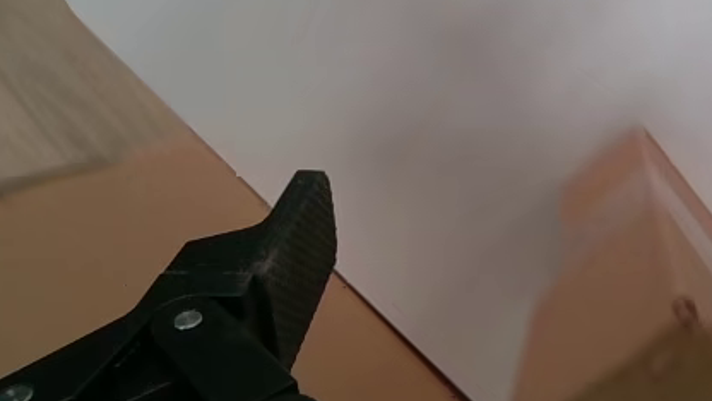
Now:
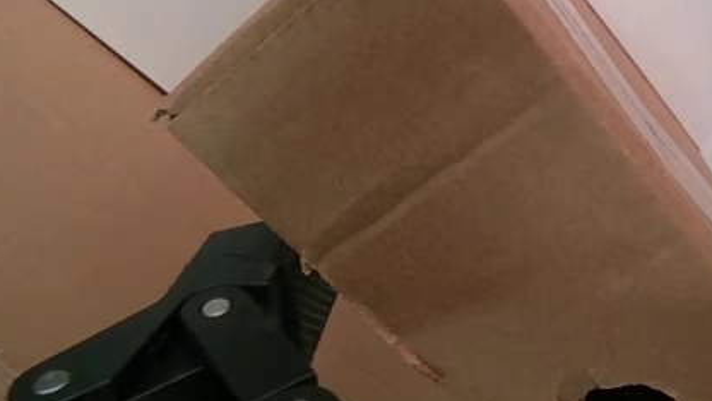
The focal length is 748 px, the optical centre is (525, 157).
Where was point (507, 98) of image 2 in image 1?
out of view
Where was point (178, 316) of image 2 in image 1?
on the gripper
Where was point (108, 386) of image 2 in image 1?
on the gripper
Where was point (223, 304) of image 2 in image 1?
on the gripper
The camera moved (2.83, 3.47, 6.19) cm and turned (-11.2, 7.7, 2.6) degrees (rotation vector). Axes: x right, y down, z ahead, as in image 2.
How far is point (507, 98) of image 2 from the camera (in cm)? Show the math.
Match in image 1: out of view, so can't triangulate
Depth ≈ 10.7 cm
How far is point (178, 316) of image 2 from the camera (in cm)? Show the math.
Match in image 1: it moves with the camera, so can't triangulate
Depth ≈ 11.1 cm
